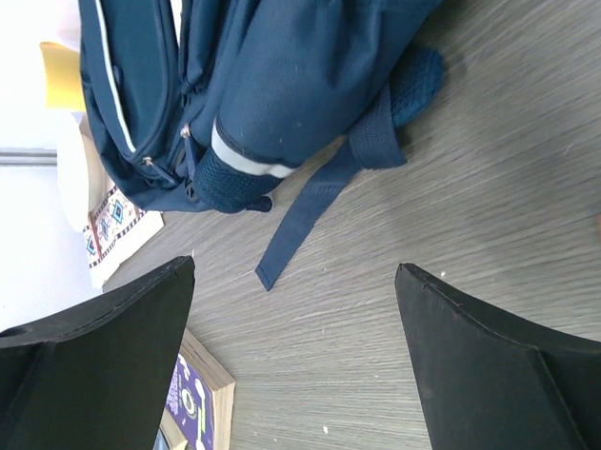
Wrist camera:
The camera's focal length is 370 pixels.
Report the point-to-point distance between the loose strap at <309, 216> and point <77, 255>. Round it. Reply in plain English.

The direct distance between the loose strap at <309, 216> and point <77, 255> works out to 0.69 m.

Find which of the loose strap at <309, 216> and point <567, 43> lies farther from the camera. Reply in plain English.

Comparing how far the loose strap at <309, 216> and point <567, 43> are from the camera, the farther is the loose strap at <309, 216>.

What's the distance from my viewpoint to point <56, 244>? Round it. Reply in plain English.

The camera is separated from point <56, 244> by 0.76 m.

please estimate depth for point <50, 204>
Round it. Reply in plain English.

Judging by eye, point <50, 204> is 0.78 m from the camera.

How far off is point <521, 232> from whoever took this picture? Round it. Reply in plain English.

The scene depth at point <521, 232> is 0.18 m.

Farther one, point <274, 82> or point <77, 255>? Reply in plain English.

From the camera's viewpoint, the farther of point <274, 82> and point <77, 255> is point <77, 255>.

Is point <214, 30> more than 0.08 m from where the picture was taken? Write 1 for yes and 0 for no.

1

